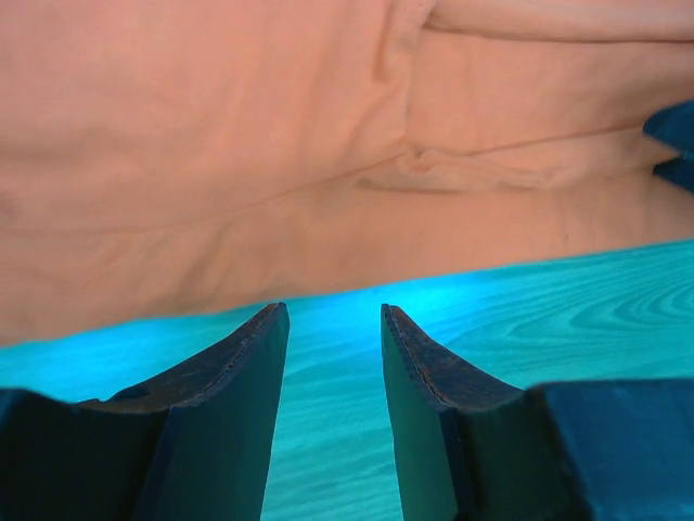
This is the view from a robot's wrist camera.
- Determine whether the spot at pixel [328, 110] or the spot at pixel [282, 491] is closer to the camera.
- The spot at pixel [328, 110].
- Work out how far the spot at pixel [357, 207] is from the camera's viewpoint. (in inches) No need to be exact. Write numbers in words.
- Nine inches.
- What distance is there between the spot at pixel [357, 207] and the spot at pixel [282, 491] in inches? No need to be exact. Write numbers in words.
- Six inches.
- Depth reading at the spot at pixel [220, 254] in inches? No need to be exact. Write numbers in words.
- Eight inches.
